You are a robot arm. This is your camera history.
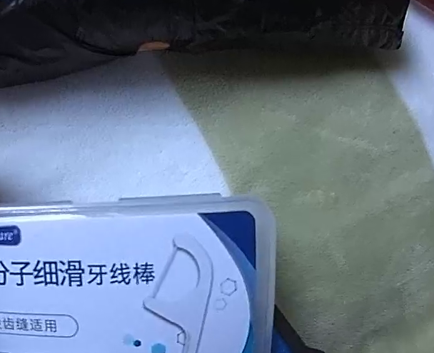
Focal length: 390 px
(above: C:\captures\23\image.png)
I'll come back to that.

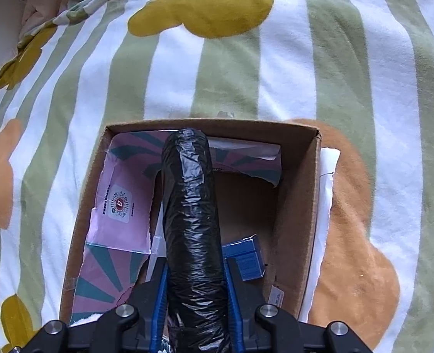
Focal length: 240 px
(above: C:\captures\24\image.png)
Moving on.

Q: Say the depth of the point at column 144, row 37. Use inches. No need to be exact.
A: 11
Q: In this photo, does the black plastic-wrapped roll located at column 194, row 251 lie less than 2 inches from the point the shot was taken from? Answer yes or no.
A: No
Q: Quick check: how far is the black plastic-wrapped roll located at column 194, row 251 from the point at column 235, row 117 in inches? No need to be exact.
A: 6
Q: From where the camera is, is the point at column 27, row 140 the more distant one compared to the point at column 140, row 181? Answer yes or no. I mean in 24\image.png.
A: Yes
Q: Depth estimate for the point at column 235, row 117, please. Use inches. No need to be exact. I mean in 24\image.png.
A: 9
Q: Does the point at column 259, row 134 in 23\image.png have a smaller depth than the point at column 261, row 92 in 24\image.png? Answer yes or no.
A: Yes
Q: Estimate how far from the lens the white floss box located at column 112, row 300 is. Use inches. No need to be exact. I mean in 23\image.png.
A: 3
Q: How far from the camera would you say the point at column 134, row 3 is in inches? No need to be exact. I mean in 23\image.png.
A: 4
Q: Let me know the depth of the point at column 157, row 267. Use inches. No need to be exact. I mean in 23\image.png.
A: 3
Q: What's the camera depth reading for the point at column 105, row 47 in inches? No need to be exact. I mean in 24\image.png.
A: 11
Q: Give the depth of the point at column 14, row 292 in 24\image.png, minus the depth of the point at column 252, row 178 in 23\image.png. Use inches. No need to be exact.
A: 5
